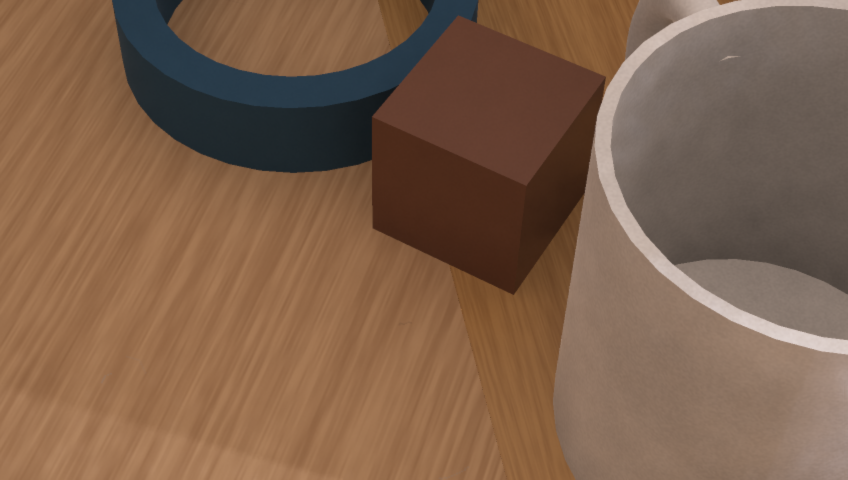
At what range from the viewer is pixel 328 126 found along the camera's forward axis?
384mm

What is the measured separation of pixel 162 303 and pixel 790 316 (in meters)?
0.15

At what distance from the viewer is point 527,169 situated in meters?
0.34

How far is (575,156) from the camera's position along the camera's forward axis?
14.54 inches

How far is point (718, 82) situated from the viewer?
325 millimetres

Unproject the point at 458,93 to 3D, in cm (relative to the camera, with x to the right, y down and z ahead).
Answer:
(0.8, -3.4, 35.9)

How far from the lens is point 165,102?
0.39m

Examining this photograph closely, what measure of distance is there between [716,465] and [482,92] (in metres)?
0.11

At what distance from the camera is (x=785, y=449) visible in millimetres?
281

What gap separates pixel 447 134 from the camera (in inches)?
13.79

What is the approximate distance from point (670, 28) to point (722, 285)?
0.285ft

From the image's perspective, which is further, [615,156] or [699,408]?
[615,156]

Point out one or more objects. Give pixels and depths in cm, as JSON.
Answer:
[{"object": "mug", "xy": [734, 222], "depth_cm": 36.5}]

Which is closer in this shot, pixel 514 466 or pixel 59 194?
pixel 514 466

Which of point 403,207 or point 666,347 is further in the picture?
point 403,207

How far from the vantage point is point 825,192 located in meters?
0.35

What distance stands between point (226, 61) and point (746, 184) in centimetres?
15.0

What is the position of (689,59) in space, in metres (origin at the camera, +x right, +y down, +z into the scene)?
(0.055, -0.037, 0.314)
